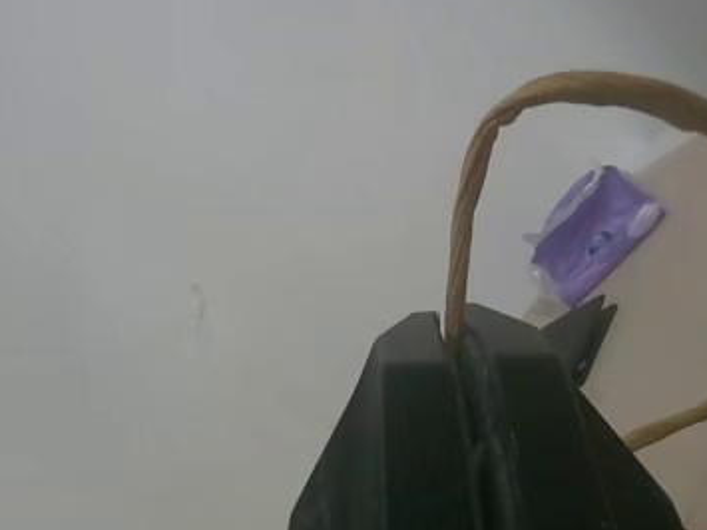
Input: Compute the depth of the point at (526, 275) in camera coordinates. (Unit: centimeters) Answer in a sentence.
Output: The range from the camera to the point at (526, 275) is 79.9 centimetres.
Input: Can you estimate how far the point at (184, 309) is from the point at (506, 507)? (Unit: centimeters) Answer in a sentence.
Output: The distance of the point at (506, 507) from the point at (184, 309) is about 64.5 centimetres.
Input: which is deeper the point at (672, 202) or the point at (423, 399)
Answer in a sentence.
Output: Between the point at (672, 202) and the point at (423, 399), the object deeper in the scene is the point at (672, 202).
